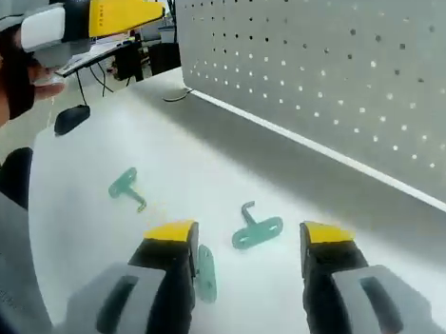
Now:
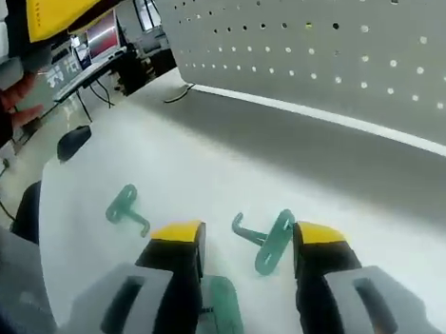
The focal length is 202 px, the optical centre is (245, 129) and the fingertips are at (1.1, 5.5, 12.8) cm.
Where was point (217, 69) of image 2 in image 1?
[219, 84]
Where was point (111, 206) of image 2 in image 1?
[113, 184]
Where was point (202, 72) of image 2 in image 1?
[206, 83]
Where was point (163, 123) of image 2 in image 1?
[162, 119]
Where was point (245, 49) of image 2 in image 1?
[250, 74]
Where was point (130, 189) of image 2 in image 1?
[132, 172]
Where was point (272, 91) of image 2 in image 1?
[267, 114]
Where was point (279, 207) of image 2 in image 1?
[270, 213]
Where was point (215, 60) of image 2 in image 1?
[219, 75]
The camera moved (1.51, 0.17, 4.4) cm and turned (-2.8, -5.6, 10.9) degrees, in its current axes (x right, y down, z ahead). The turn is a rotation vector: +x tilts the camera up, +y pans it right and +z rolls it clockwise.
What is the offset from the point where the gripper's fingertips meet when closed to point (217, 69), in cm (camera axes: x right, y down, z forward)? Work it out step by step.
Match in image 1: (219, 84)
Lens distortion: too large to triangulate
Depth by eye ≈ 28.3 cm
Right of the camera ≈ -4.2 cm
Down from the camera ≈ -8.6 cm
Offset = (right, down, depth) − fingertips = (-4.2, -8.6, 28.3) − (1.1, 5.5, 12.8) = (-5.3, -14.1, 15.5) cm
Between the fingers? no
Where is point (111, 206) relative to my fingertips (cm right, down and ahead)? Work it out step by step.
Match in image 1: (113, 184)
Lens distortion: too large to triangulate
Depth by eye ≈ 16.3 cm
Right of the camera ≈ -13.9 cm
Down from the camera ≈ 8.0 cm
Offset = (right, down, depth) − fingertips = (-13.9, 8.0, 16.3) − (1.1, 5.5, 12.8) = (-15.0, 2.5, 3.5) cm
Between the fingers? no
